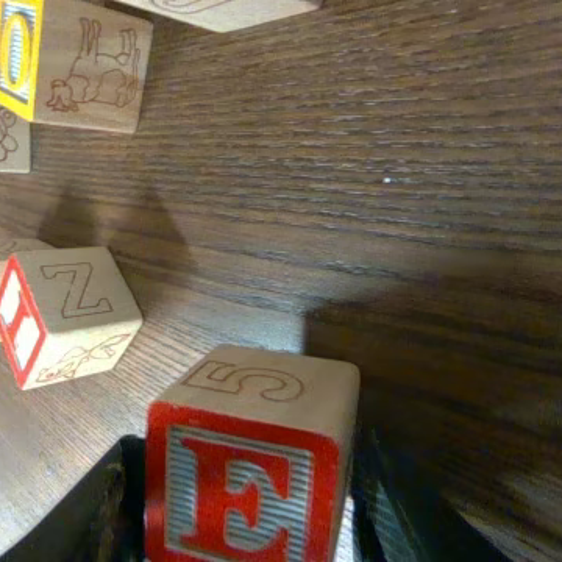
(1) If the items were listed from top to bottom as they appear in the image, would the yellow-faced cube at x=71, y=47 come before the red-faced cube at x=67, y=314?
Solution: yes
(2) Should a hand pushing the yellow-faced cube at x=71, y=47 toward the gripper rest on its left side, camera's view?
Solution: yes
